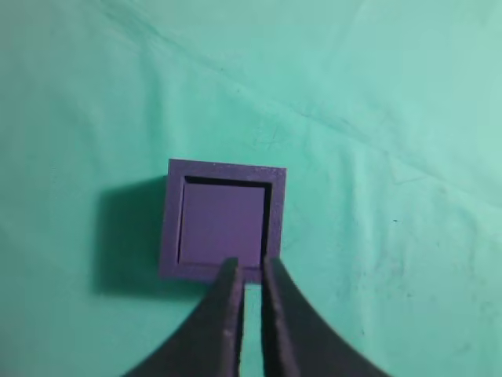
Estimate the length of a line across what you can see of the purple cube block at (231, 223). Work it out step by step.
Actual span ≈ 7.9 cm
Endpoints: (164, 218), (281, 227)
Span in the image = √((281 − 164)² + (227 − 218)²) = 117 px
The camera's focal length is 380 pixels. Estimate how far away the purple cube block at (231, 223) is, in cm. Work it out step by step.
Depth = focal length × actual span ÷ span in the image = 380 × 7.9 ÷ 117 = 25.7 cm
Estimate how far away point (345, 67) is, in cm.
35.2
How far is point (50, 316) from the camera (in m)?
0.34
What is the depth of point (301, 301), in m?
0.09
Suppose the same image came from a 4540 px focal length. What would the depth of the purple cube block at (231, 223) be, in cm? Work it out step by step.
Depth = focal length × actual span ÷ span in the image = 4540 × 7.9 ÷ 117 = 306.5 cm
